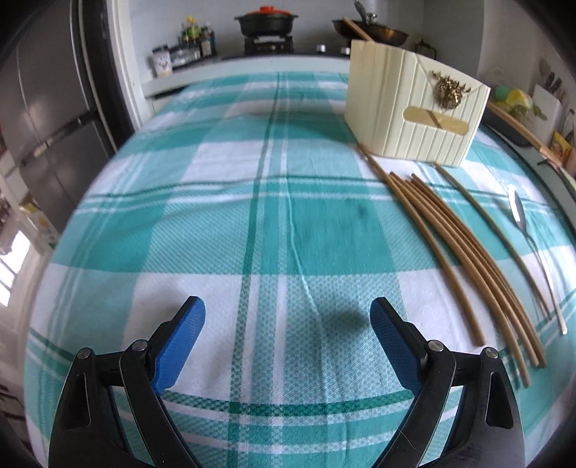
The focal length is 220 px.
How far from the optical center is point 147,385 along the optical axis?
0.156ft

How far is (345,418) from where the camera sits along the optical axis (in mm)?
81

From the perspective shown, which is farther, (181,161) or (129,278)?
(181,161)

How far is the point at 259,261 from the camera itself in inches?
5.55

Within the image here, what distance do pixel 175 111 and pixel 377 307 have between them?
1.548 ft

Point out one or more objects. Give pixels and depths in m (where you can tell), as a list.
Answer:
- spoon [518, 212]
- cream holder [414, 108]: 0.169 m
- bench [223, 230]: 0.157 m

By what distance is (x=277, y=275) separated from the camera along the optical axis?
0.441ft

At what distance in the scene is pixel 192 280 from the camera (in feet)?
0.432

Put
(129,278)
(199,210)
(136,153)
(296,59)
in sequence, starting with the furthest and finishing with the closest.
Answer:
(296,59), (136,153), (199,210), (129,278)

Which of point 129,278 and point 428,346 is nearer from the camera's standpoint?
point 428,346

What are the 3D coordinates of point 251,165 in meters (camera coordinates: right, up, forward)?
(-0.034, 0.071, 0.208)

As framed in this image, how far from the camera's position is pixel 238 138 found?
0.817ft

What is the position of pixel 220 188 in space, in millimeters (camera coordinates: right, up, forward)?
(-58, 44, 188)

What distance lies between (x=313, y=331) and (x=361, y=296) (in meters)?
0.036

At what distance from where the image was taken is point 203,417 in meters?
0.081

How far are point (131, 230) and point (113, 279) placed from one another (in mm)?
48

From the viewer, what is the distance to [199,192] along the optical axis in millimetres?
186

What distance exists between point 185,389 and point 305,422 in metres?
0.064
